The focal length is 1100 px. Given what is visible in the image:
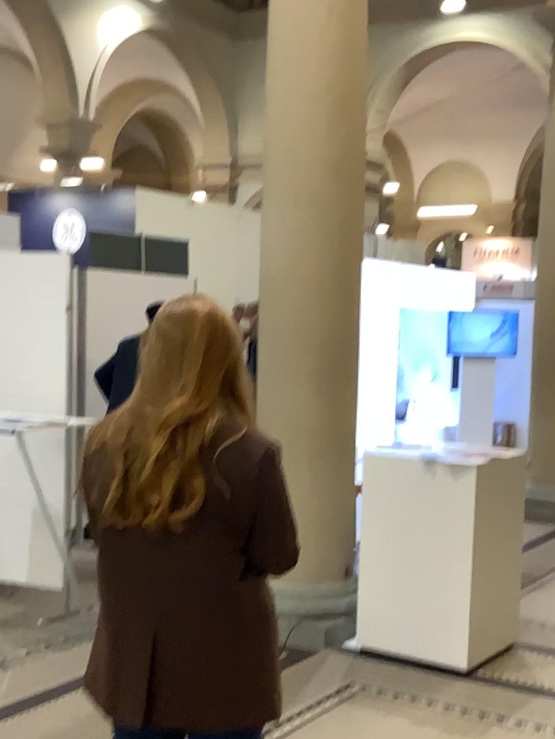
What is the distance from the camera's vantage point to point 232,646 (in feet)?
7.61

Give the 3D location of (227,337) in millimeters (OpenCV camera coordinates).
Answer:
(-107, -68, 2385)

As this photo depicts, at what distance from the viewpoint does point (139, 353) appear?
7.90 ft

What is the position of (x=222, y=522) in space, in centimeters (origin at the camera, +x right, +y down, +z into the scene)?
(-11, 32, 227)

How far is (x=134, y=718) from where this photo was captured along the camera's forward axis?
233cm

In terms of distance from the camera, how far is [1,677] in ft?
16.4

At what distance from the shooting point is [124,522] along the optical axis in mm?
2320

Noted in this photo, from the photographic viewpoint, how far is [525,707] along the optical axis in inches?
178

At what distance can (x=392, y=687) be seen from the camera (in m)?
4.78

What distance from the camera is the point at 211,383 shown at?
7.68ft

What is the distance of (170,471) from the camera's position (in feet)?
7.42
